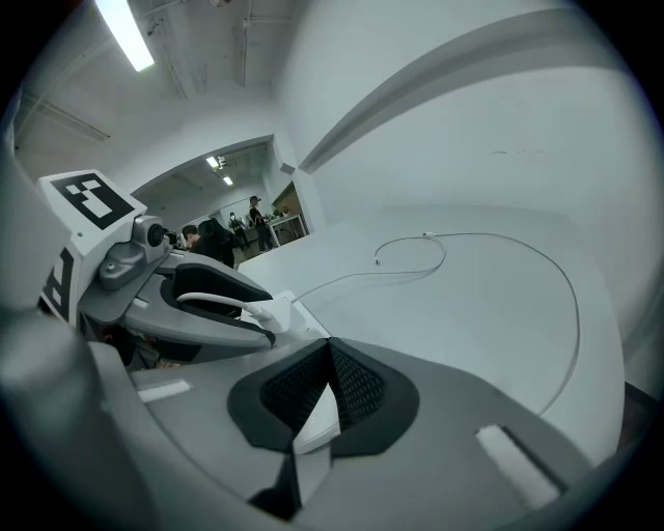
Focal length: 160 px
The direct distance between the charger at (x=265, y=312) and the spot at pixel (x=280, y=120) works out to 2.99 meters.
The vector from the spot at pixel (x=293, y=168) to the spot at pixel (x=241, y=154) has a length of 2.80 meters.
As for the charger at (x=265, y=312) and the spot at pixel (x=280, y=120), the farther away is the spot at pixel (x=280, y=120).
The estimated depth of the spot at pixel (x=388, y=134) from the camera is 0.87 meters.
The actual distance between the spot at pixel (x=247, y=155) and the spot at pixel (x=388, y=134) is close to 4.73 meters.
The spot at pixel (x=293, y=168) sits 2.22 meters from the camera.
